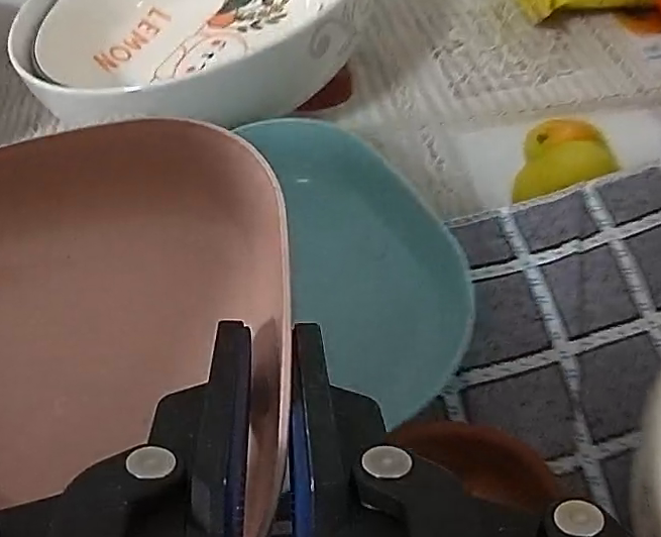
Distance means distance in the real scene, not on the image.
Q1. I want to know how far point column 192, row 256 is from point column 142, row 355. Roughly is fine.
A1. ~3 cm

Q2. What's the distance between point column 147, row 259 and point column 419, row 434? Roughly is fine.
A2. ~9 cm

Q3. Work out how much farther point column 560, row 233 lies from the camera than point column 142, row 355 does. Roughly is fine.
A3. ~9 cm

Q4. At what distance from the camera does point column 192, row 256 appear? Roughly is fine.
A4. ~15 cm

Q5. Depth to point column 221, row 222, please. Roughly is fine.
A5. ~15 cm

